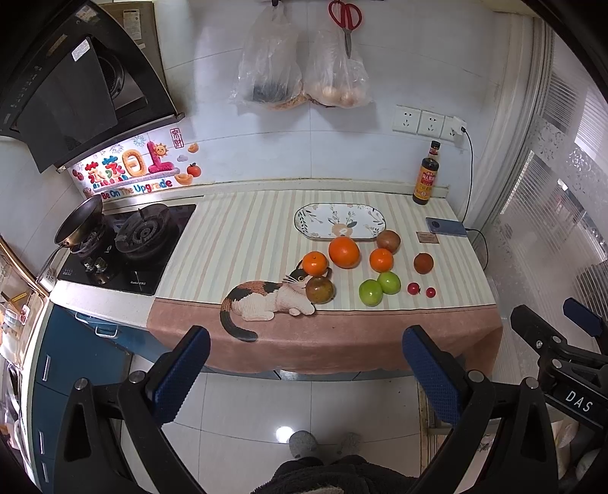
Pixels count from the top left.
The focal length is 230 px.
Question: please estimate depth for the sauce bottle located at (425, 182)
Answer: Relative to the camera, the sauce bottle located at (425, 182) sits at a depth of 71.6 cm.

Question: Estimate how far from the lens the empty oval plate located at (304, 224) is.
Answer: The z-distance from the camera to the empty oval plate located at (304, 224) is 71.2 cm.

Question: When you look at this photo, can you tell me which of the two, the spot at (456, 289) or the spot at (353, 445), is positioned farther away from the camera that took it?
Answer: Measured from the camera, the farther of the spot at (456, 289) and the spot at (353, 445) is the spot at (353, 445).

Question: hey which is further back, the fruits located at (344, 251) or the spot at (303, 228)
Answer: Comparing the fruits located at (344, 251) with the spot at (303, 228), the object at greater depth is the spot at (303, 228).

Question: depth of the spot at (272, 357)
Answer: In camera coordinates, the spot at (272, 357) has a depth of 54.6 cm.

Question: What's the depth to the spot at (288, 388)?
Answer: The estimated depth of the spot at (288, 388) from the camera is 109.8 cm.

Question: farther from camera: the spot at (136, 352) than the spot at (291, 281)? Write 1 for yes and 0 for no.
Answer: 1

